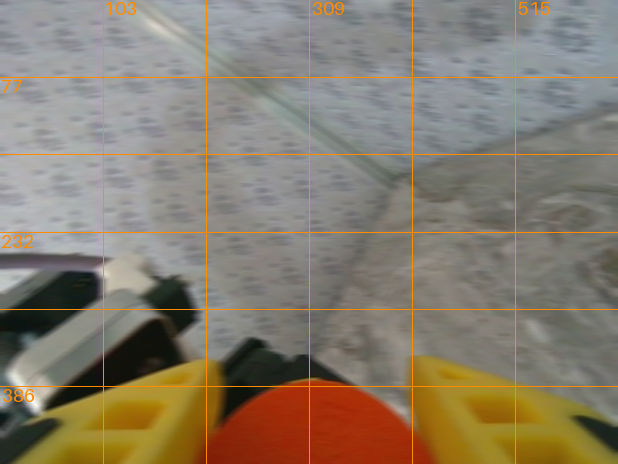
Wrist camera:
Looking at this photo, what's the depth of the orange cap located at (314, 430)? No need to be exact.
roughly 3 in
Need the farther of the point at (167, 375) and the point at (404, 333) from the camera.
the point at (404, 333)
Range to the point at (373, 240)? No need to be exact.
roughly 30 in
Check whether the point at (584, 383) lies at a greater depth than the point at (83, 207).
no
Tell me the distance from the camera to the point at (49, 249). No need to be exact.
roughly 26 in
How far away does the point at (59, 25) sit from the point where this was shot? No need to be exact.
roughly 27 in
